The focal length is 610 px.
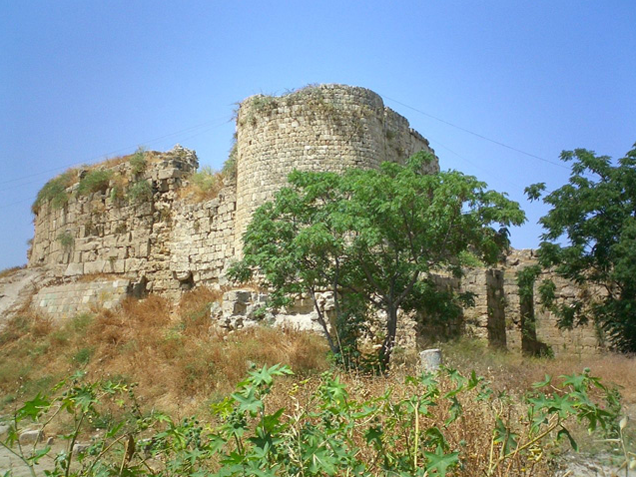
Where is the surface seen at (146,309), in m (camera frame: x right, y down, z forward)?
(-4.34, 1.80, 15.39)

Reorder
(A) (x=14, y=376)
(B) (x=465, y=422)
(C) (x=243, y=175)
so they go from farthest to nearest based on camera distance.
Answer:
(C) (x=243, y=175), (A) (x=14, y=376), (B) (x=465, y=422)

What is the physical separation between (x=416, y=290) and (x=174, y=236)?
28.1ft

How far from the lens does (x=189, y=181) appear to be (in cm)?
1800

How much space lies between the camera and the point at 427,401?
3442mm

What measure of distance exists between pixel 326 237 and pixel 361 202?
1.04 metres

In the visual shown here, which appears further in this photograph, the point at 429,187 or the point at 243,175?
the point at 243,175

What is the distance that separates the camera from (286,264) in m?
10.3

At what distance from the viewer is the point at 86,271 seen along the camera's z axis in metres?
17.8

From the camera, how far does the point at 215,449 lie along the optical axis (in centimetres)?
316

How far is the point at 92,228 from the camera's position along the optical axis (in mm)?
18166

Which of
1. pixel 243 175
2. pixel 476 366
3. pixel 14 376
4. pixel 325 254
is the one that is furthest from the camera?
pixel 243 175

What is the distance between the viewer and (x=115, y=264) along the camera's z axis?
17573mm

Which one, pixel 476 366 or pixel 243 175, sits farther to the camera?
pixel 243 175

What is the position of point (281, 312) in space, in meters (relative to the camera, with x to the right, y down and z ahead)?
(-0.79, 1.60, 13.08)

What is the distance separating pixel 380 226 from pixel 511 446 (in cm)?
726

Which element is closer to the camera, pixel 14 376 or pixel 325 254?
pixel 325 254

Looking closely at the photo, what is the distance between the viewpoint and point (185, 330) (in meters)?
13.4

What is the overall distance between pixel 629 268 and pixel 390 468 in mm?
10984

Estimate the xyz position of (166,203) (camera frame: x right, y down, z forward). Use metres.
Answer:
(-4.40, -1.03, 17.65)

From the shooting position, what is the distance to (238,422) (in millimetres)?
2976

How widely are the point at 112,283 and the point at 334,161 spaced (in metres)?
7.23

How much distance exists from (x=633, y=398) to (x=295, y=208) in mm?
6181
